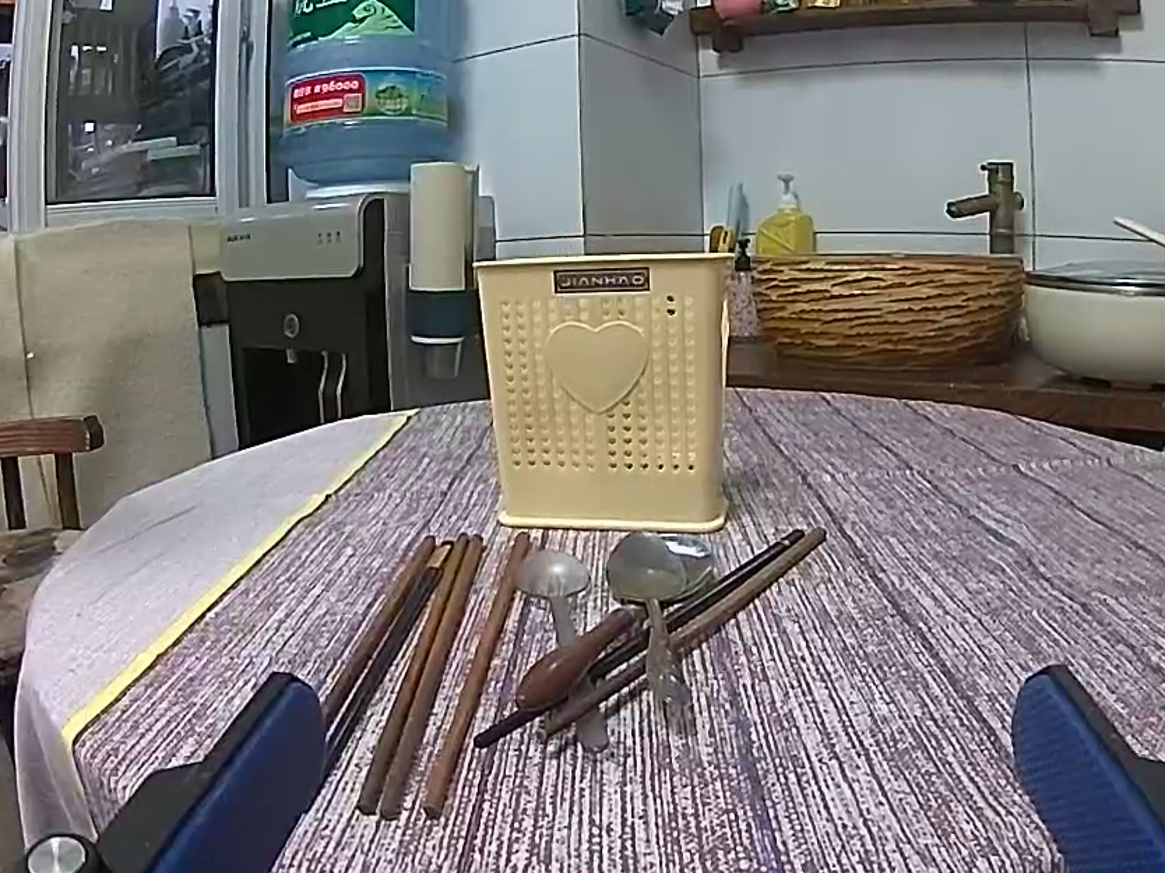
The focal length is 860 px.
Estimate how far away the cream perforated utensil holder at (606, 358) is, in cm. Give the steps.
Real size ≈ 13.3 cm
Edge pixels: (491, 392), (724, 392)
Apparent size = 724 − 491 = 233 px
Depth = focal length × real size ÷ apparent size = 860 × 13.3 ÷ 233 = 49.1 cm
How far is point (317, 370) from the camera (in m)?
1.15
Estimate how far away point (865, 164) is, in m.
1.40
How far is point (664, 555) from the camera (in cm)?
40.1
